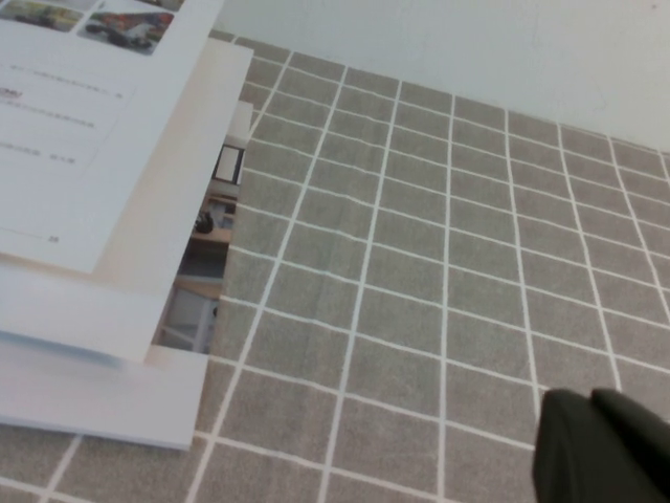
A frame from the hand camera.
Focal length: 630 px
Input: I need to know which of the spot at (308, 95) and the point located at (84, 136) is farther from the camera.
Output: The spot at (308, 95)
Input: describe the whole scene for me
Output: A grey surface with a grid of pale lines runs back to a plain whitish wall. Overlapping printed sheets lie on the left, some with small pictures or text on them. A blurry dark shape, probably part of the gripper, pokes in at the bottom right.
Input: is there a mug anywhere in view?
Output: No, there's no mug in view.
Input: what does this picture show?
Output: Some printed papers on the left side of a grey surface marked with a light grid, with a pale wall behind.
Input: Quick sanity check: the spot at (125, 158) more than 0.5 m out from the camera? (Y/N)
Output: N
Input: Is distance camera to the spot at (644, 476) smaller than 0.036 m? (Y/N)
Output: N
